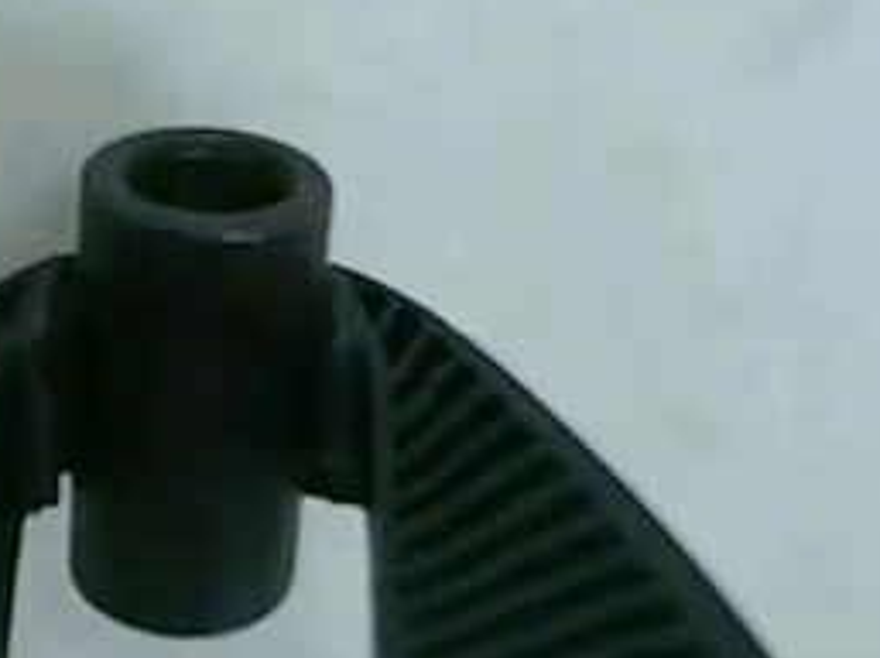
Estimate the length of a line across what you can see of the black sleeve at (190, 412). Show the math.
Actual size ~ 4.3 cm
Edge pixels: (178, 636), (206, 130)
Size in pixels = sqrt((206 - 178)**2 + (636 - 130)**2) = 507 px
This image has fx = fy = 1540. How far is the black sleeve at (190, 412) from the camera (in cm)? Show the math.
Depth = focal length * actual size / size in pixels = 1540 * 4.3 / 507 = 13.1 cm
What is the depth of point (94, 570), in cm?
13.3
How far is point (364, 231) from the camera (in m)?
0.165
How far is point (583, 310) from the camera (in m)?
0.169
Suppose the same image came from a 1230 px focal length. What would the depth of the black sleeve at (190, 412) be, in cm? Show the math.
Depth = focal length * actual size / size in pixels = 1230 * 4.3 / 507 = 10.4 cm
